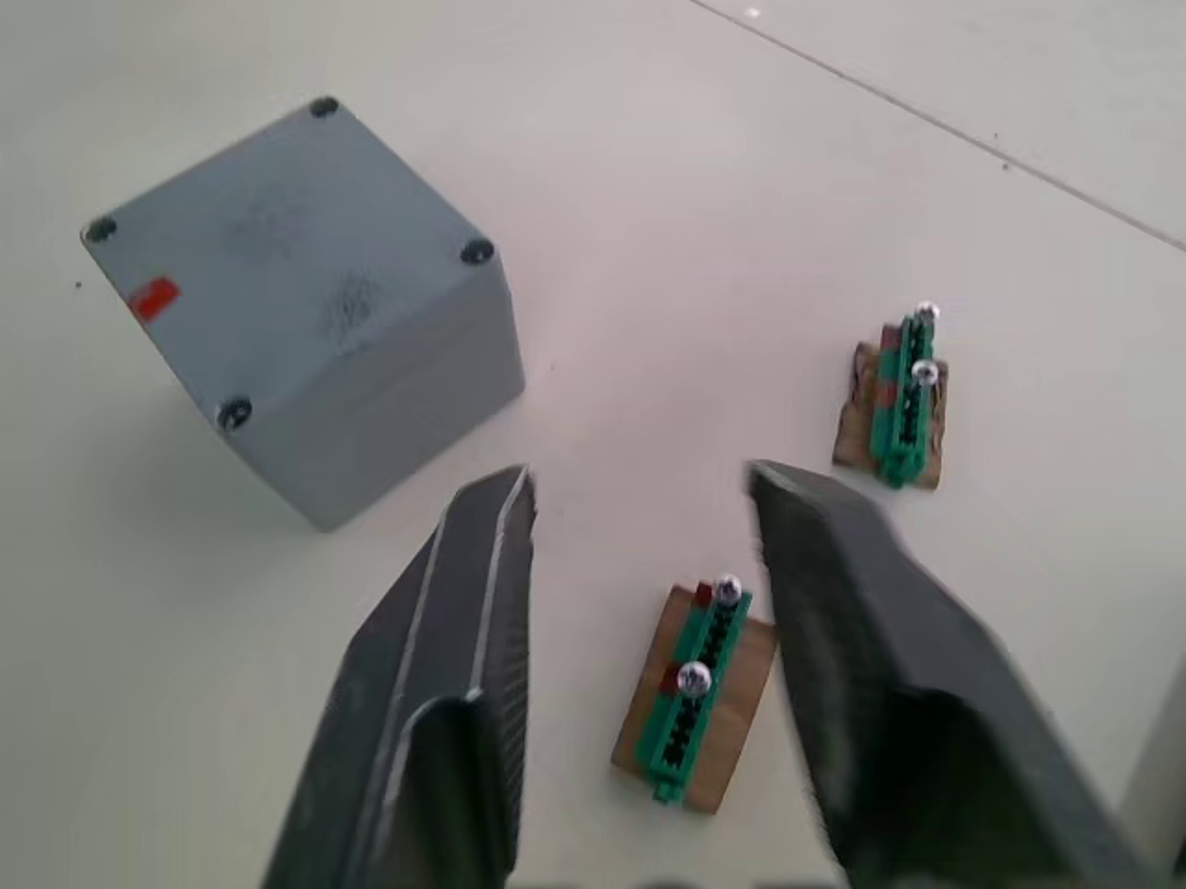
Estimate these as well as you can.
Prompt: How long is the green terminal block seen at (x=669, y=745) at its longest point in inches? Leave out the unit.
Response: 1.9

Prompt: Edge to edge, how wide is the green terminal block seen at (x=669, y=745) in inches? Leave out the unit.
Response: 0.5

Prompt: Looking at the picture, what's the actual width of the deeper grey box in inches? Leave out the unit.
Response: 2.8

